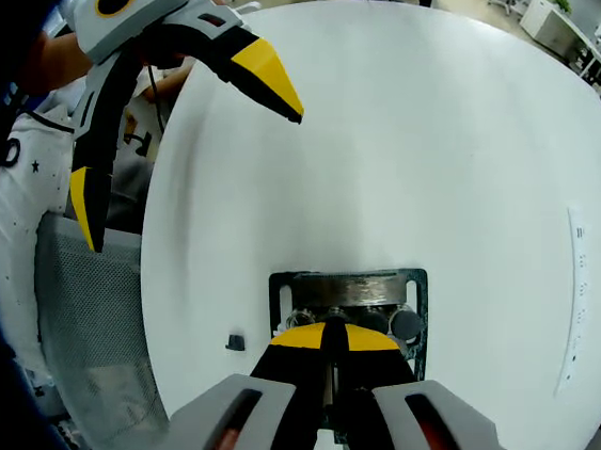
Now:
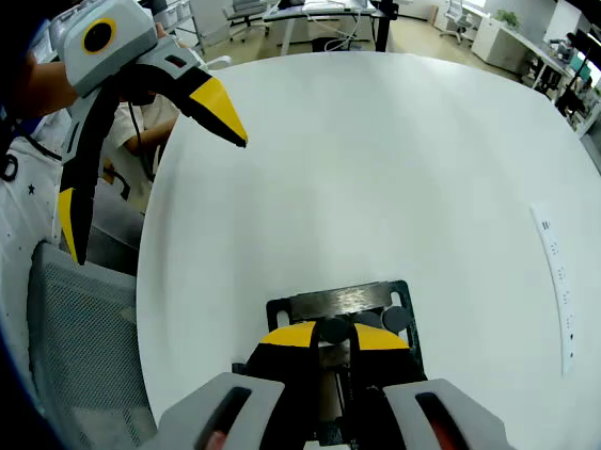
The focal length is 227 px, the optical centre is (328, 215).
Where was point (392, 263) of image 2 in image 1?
[413, 249]
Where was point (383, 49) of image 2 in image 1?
[428, 5]
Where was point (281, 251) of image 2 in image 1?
[293, 220]
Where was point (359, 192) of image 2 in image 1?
[388, 161]
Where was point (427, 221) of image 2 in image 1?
[460, 206]
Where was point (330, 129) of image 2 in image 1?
[363, 84]
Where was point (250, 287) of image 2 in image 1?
[256, 256]
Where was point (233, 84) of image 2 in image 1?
[257, 30]
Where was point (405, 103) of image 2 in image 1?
[450, 67]
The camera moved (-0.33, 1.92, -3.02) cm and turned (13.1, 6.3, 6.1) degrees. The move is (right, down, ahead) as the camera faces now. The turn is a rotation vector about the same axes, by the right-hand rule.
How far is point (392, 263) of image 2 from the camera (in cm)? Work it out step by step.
Same point in image 1: (413, 249)
Lens distortion: small
With the camera's turn undone = (413, 249) rotated by (-13.1, -6.3, -6.1) degrees = (395, 294)
Disparity in y = 294 - 263 = 31 px
Pixels from centre = 294 - 215 = 79 px
Depth = (focal length * move down - pixels from centre * move ahead) / disparity = (227 * 1.92 - 79 * (-3.02)) / 31 = (435.84 - (-238.58)) / 31 = 674.42 / 31 = 21.8 cm
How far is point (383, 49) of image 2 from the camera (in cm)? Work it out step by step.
Same point in image 1: (428, 5)
Lens distortion: too large to triangulate
Depth ~ 55.2 cm
